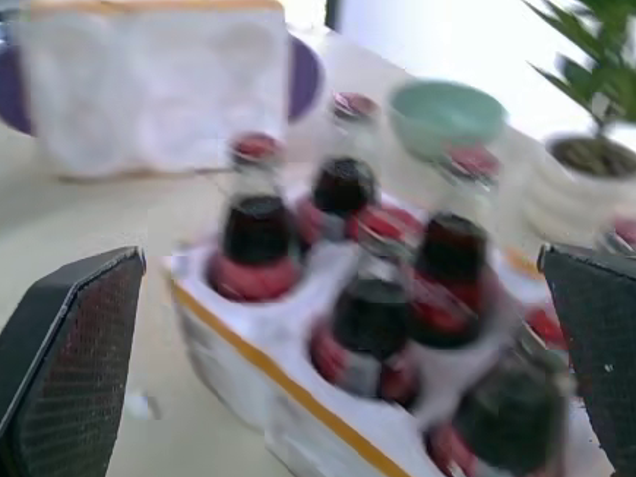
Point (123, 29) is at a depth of 50.6 centimeters.
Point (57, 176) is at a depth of 56.2 centimeters.
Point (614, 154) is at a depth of 55.7 centimeters.
